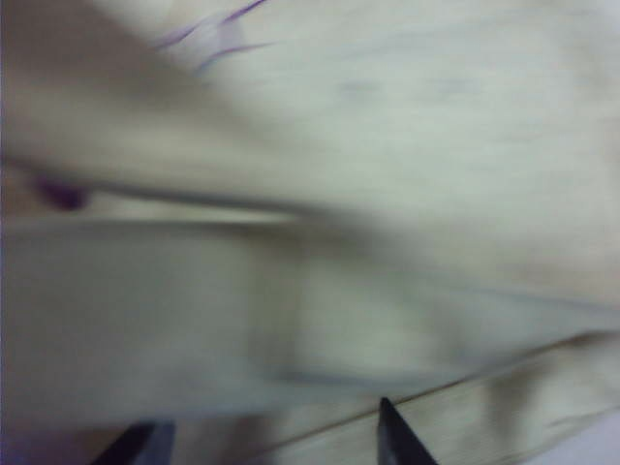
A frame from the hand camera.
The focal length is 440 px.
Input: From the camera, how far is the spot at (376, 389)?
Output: 16 cm
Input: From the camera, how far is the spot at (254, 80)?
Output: 20 cm
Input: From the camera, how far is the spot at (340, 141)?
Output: 19 cm
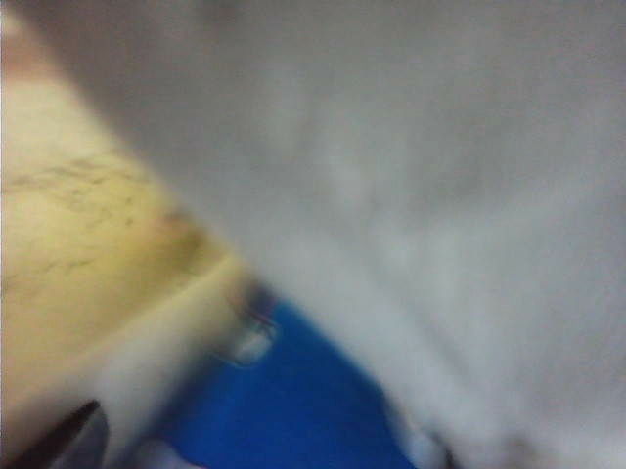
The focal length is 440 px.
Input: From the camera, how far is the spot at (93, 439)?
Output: 8 cm
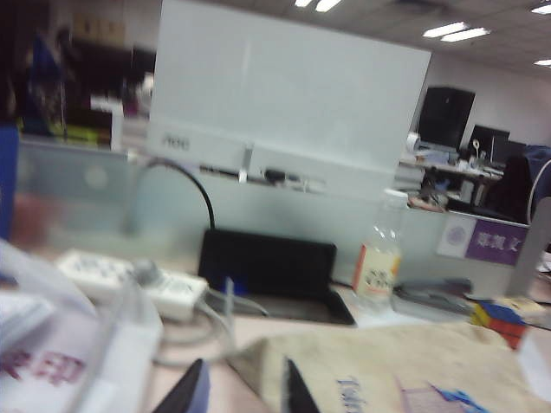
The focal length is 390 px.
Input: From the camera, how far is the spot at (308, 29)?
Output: 77 cm
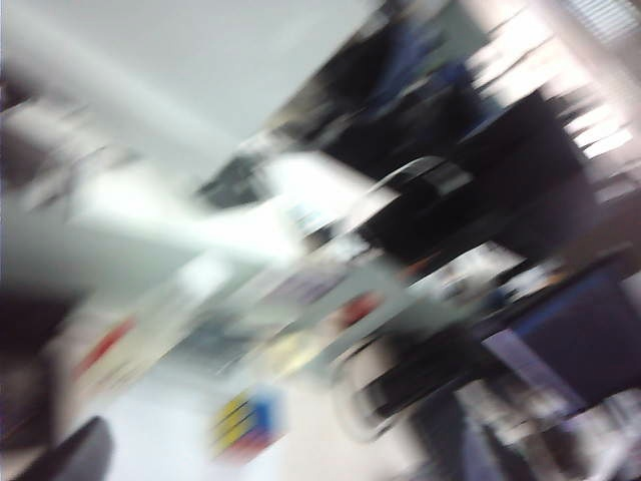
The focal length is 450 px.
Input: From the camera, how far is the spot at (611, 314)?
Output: 111 cm
